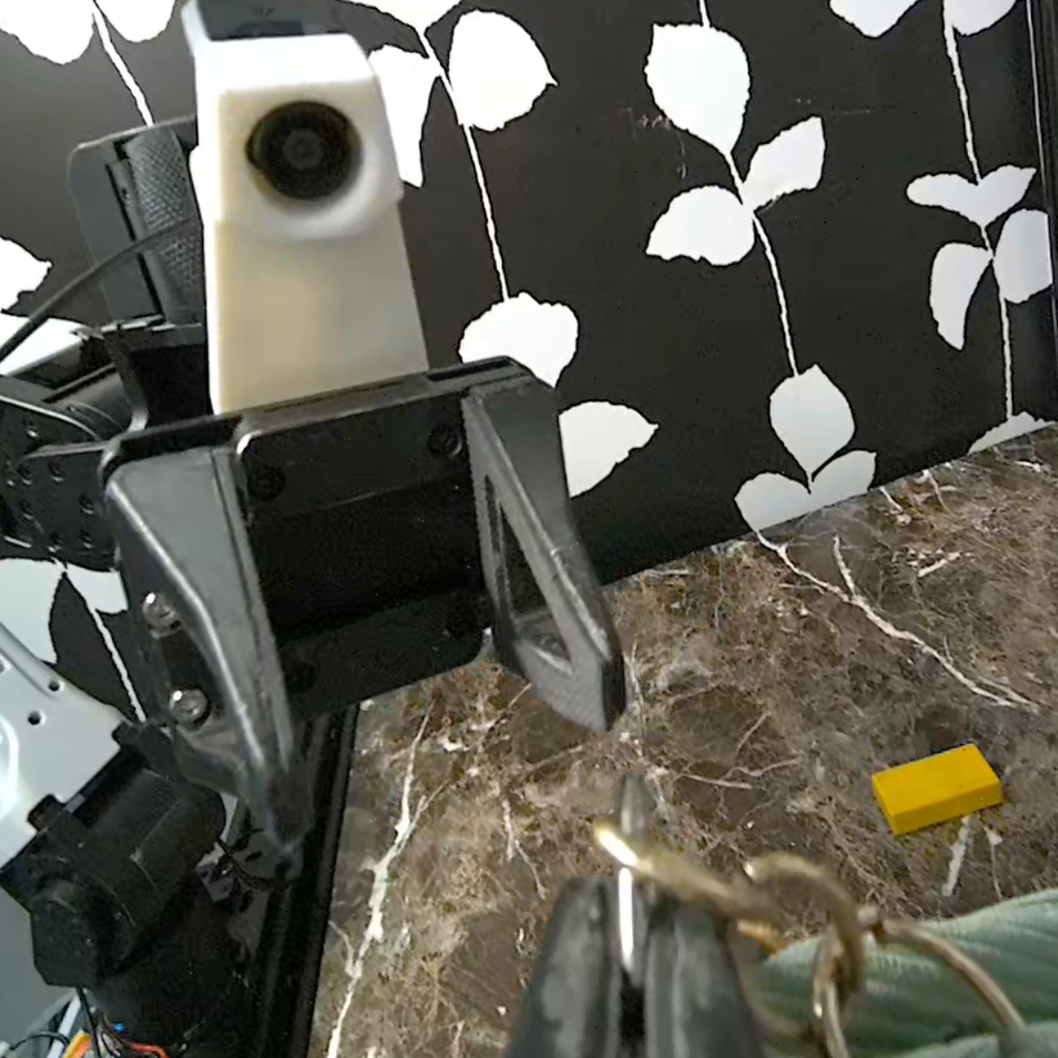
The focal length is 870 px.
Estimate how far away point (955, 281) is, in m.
0.773
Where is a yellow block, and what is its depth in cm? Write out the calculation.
Position in the image: (938, 787)
Opposite edges: (880, 806), (993, 771)
Apparent size = sqrt((993 - 880)^2 + (806 - 771)^2) = 118 px
Physical size: about 6.2 cm
Depth = focal length * physical size / apparent size = 870 * 6.2 / 118 = 45.7 cm
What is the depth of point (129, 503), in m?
0.167
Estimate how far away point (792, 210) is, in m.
0.727
